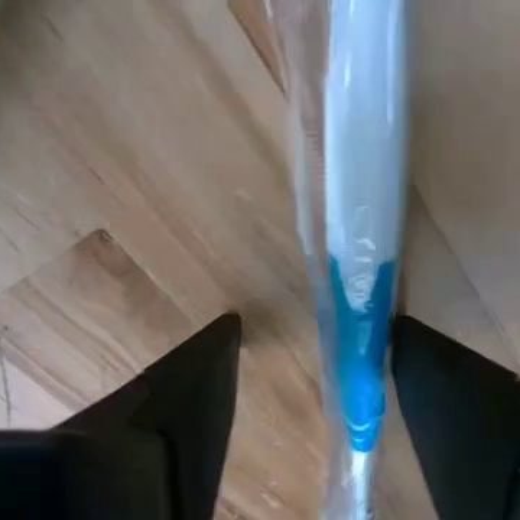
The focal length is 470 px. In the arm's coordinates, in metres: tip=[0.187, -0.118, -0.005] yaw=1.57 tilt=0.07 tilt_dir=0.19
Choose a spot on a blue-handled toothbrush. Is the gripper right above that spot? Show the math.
Blue-handled toothbrush: at (358, 260)
Where the gripper would land: (317, 344)
Gap right in the image ≈ 0.007 m
Gap up in the image ≈ 0.024 m
Image right, in the arm's axes = (cos(yaw), sin(yaw)) = (cos(1.57), sin(1.57)) = (0.001, 1.000)
Image up, in the arm's axes = (-sin(yaw), cos(yaw)) = (-1.000, 0.001)
Move = gap right × image right + gap up × image up = 0.007 × (0.001, 1.000) + 0.024 × (-1.000, 0.001) = (-0.024, 0.007) m
Target = tip + move = (0.187, -0.118) + (-0.024, 0.007) = (0.163, -0.111) m
Distance to move = √((-0.024)² + 0.007²) = 0.025 m
Lined up (within 0.02 m)? 0.025 ≥ 0.02, so no
